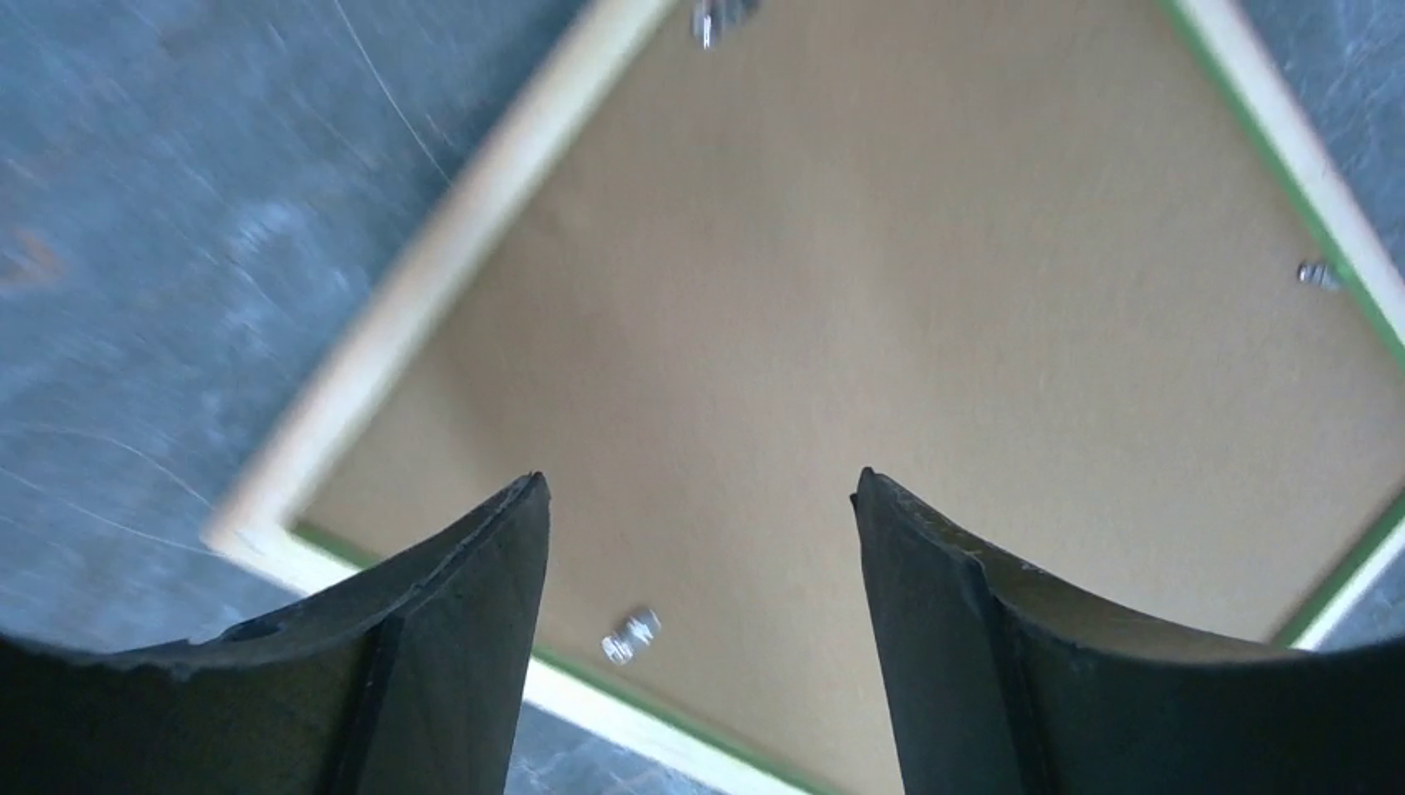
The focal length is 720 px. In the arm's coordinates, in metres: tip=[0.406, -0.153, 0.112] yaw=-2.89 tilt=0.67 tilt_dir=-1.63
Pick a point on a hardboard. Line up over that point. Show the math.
Hardboard: pixel (905, 244)
Going straight down, the gripper lands at: (636, 384)
Offset right in the image ≈ 0.094 m
Offset up in the image ≈ 0.046 m
Image right, in the arm's axes = (cos(yaw), sin(yaw)) = (cos(-2.89), sin(-2.89)) = (-0.969, -0.249)
Image up, in the arm's axes = (-sin(yaw), cos(yaw)) = (0.249, -0.969)
Move = offset right · image right + offset up · image up = 0.094 · (-0.969, -0.249) + 0.046 · (0.249, -0.969) = (-0.080, -0.068) m
Target = tip + move = (0.406, -0.153) + (-0.080, -0.068) = (0.326, -0.221) m
Length of the move = √((-0.080)² + (-0.068)²) = 0.105 m
Lined up before moving (within 0.02 m)? 0.105 ≥ 0.02, so no
